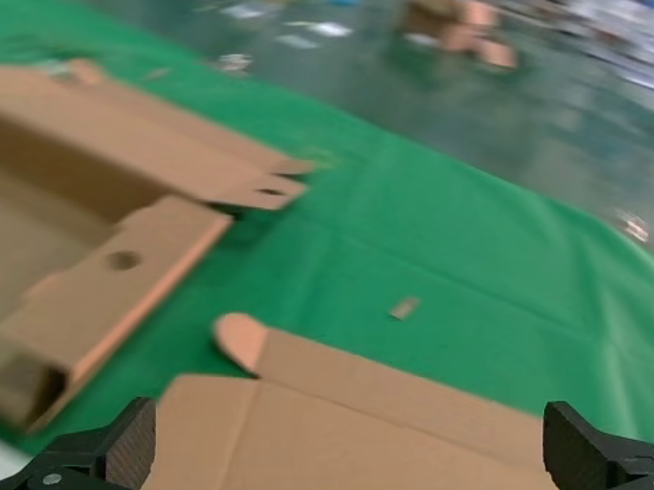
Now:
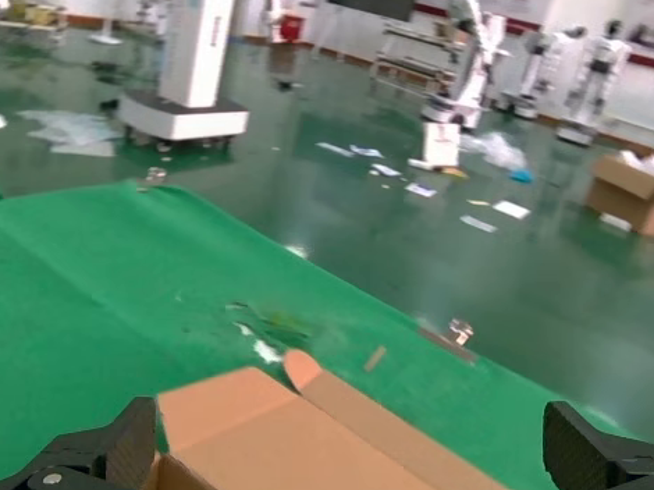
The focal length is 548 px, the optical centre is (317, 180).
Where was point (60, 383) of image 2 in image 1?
out of view
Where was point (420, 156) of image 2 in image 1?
out of view
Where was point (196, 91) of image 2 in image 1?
out of view
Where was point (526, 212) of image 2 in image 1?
[346, 31]
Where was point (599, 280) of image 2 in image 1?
[404, 89]
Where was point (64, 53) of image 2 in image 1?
out of view
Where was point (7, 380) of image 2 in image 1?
out of view
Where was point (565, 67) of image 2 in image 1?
out of view
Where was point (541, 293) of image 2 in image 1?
[354, 99]
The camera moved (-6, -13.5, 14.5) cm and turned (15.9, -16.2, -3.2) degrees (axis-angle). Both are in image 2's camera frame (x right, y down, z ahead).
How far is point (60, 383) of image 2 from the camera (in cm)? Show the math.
Same point in image 1: out of view, so can't triangulate
Depth by eye ≈ 45.6 cm
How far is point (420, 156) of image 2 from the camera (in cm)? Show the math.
Same point in image 1: out of view, so can't triangulate
Depth by eye ≈ 420.0 cm
